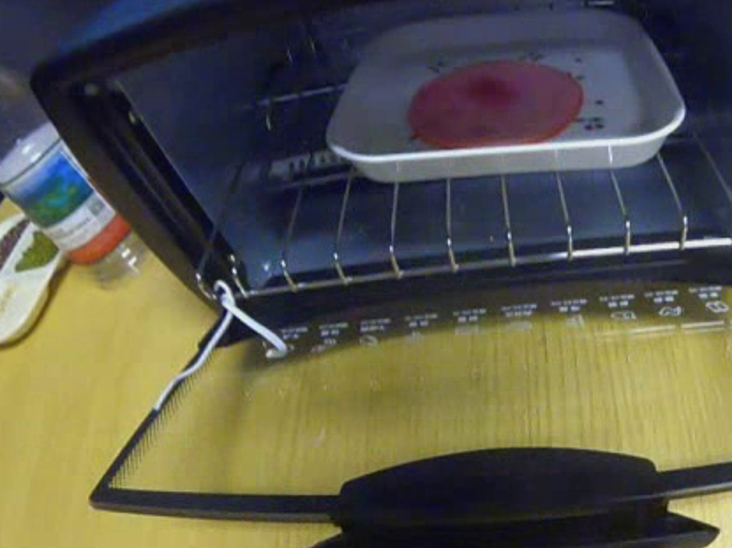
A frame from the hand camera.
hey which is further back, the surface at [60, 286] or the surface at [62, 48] The farther one is the surface at [60, 286].
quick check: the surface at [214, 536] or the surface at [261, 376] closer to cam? The surface at [214, 536].
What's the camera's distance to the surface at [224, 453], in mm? It's about 264 millimeters away.
